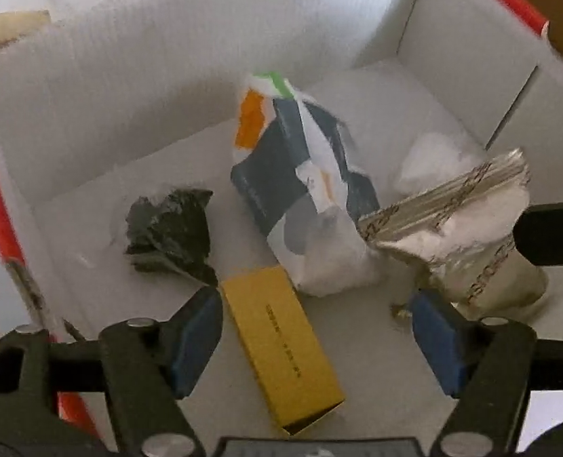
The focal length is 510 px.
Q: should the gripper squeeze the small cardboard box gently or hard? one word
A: gently
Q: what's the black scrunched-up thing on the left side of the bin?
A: crumpled black plastic, maybe a bag
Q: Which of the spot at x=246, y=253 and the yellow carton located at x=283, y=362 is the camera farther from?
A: The spot at x=246, y=253.
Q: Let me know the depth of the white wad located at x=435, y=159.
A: Approximately 11.2 inches.
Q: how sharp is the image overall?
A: a bit soft and blurry
